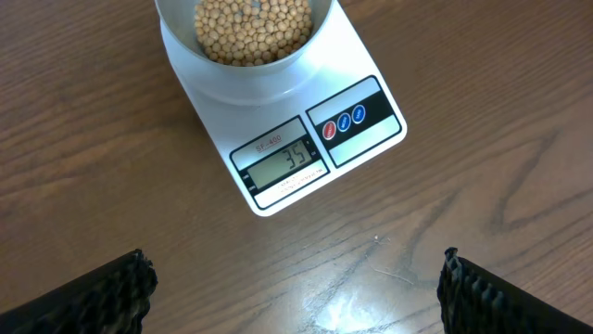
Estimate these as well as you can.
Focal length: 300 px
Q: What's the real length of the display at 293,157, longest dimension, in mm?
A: It comes to about 52 mm.
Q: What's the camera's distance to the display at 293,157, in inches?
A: 10 in, roughly.
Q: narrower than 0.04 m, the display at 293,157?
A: yes
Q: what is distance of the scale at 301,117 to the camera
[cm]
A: That's 25 cm.
